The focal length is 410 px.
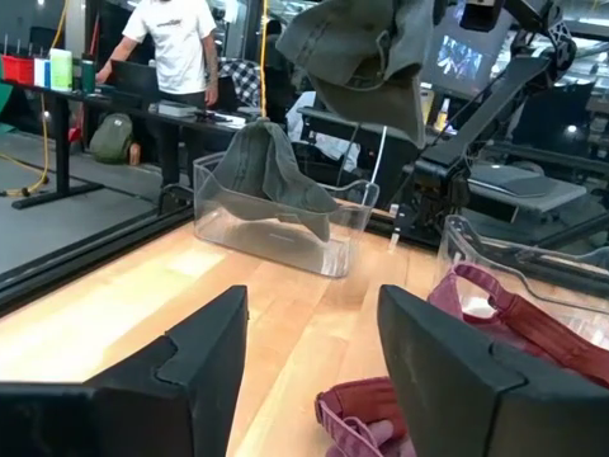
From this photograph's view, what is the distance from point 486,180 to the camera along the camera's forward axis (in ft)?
3.67

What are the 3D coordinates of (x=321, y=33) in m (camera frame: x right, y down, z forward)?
(0.019, -0.222, 0.472)

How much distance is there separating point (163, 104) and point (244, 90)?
3.556 ft

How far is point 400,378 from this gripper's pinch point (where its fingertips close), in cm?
3.3

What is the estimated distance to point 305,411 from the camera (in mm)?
326

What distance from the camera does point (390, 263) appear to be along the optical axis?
674 mm

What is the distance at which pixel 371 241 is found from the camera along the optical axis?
749mm

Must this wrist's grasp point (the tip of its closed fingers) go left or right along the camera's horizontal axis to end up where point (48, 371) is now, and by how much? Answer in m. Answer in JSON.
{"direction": "left", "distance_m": 0.200}

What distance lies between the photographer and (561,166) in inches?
134.32

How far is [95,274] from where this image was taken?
1.456 ft

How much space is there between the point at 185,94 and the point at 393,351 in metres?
2.92

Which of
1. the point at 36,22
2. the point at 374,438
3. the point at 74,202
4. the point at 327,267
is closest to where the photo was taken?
the point at 374,438

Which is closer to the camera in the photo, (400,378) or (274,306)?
(400,378)

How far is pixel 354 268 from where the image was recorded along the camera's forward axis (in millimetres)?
620

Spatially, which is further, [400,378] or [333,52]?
[333,52]

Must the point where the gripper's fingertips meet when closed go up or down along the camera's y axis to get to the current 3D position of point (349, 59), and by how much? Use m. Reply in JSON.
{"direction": "up", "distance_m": 0.212}

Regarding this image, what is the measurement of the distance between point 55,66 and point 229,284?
2541 mm

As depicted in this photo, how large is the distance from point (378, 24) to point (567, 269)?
0.57 metres

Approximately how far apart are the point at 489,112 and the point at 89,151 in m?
4.53

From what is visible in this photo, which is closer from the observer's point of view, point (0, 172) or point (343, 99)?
point (343, 99)

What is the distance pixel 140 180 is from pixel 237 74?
145.5 centimetres

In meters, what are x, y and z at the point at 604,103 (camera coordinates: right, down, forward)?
(2.215, -0.928, 3.233)

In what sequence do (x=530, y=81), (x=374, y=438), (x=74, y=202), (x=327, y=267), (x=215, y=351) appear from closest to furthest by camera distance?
1. (x=215, y=351)
2. (x=374, y=438)
3. (x=327, y=267)
4. (x=530, y=81)
5. (x=74, y=202)

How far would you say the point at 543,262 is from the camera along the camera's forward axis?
75.8 cm

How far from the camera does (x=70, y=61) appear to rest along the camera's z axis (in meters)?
2.38

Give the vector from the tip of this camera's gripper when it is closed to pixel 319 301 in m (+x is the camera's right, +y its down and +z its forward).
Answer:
(0.016, 0.069, 0.394)

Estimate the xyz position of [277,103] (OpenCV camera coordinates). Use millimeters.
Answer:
(-248, -1104, 3630)
